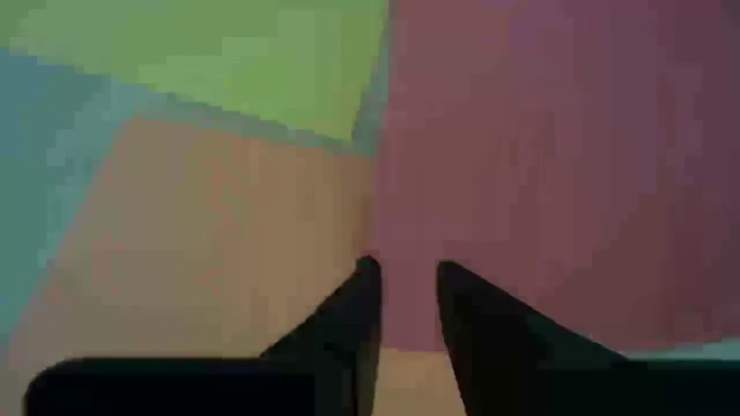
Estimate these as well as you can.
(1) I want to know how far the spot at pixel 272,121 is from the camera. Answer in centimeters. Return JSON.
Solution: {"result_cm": 28.2}
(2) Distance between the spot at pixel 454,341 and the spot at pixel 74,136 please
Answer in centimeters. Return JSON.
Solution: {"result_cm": 28.0}
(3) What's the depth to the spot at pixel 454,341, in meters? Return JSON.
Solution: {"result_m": 0.089}
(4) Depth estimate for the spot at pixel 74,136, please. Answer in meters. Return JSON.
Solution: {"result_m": 0.245}
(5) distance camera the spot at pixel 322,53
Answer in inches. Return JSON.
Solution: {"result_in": 12.7}
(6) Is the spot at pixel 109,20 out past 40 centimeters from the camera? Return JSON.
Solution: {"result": false}
